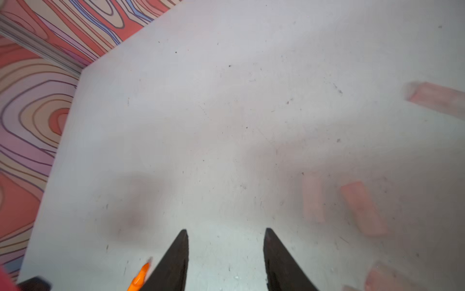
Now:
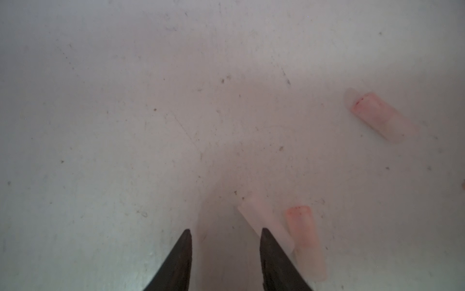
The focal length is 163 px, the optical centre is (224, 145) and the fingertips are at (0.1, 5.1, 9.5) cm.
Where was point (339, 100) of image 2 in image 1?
[394, 95]
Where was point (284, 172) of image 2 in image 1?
[342, 157]
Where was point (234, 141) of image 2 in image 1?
[299, 140]
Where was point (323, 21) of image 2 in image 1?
[370, 38]
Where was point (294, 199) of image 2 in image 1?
[352, 176]
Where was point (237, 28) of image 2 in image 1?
[295, 67]
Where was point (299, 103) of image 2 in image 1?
[352, 105]
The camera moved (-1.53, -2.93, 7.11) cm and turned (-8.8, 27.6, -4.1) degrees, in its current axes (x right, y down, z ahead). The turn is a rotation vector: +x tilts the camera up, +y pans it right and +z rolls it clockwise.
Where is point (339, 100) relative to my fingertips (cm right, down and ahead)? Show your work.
Match in image 1: (394, 95)
Lens distortion: small
With the camera's turn undone = (394, 95) rotated by (8.8, -27.6, 4.1) degrees = (285, 92)
Shift in x = 285 − 339 = -54 px
Pixels from centre = 285 − 224 = 61 px
Depth = (focal length × move right − pixels from centre × move ahead) ÷ shift = (163 × (-1.53) − 61 × 7.11) ÷ (-54) = (-249.39 − 433.71) ÷ (-54) = -683.1 ÷ (-54) = 12.7 cm
Right of the camera ≈ 9.1 cm
Down from the camera ≈ -3.3 cm
Offset = (right, down, depth) − fingertips = (9.1, -3.3, 12.7) − (0.1, 5.1, 9.5) = (9.0, -8.4, 3.2) cm
Between the fingers? no
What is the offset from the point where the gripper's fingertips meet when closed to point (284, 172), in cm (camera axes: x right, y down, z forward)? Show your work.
Match in image 1: (342, 157)
Lens distortion: small
With the camera's turn undone = (342, 157) rotated by (8.8, -27.6, 4.1) degrees = (248, 136)
Shift in x = 248 − 284 = -36 px
Pixels from centre = 248 − 224 = 24 px
Depth = (focal length × move right − pixels from centre × move ahead) ÷ shift = (163 × (-1.53) − 24 × 7.11) ÷ (-36) = (-249.39 − 170.64) ÷ (-36) = -420.03 ÷ (-36) = 11.7 cm
Right of the camera = (x − centre x) × depth ÷ focal length = (284 − 224) × 11.7 ÷ 163 = 4.3 cm
Down from the camera = (y − centre y) × depth ÷ focal length = (172 − 145) × 11.7 ÷ 163 = 1.9 cm
Offset = (right, down, depth) − fingertips = (4.3, 1.9, 11.7) − (0.1, 5.1, 9.5) = (4.2, -3.2, 2.2) cm
Between the fingers? no
